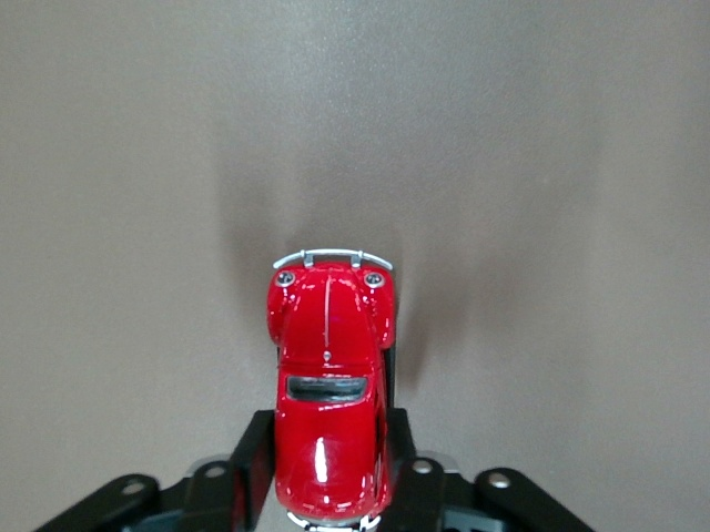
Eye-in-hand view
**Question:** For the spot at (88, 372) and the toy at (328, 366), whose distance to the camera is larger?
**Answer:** The spot at (88, 372)

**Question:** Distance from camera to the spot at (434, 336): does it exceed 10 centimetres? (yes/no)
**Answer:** Yes

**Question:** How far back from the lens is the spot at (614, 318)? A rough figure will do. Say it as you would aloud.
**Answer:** Sixteen centimetres

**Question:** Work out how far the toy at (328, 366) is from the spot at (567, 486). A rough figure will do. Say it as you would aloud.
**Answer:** Twelve centimetres

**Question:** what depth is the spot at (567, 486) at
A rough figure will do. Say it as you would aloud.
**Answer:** Seventeen centimetres

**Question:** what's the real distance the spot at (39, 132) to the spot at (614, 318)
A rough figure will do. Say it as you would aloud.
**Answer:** Twenty-three centimetres

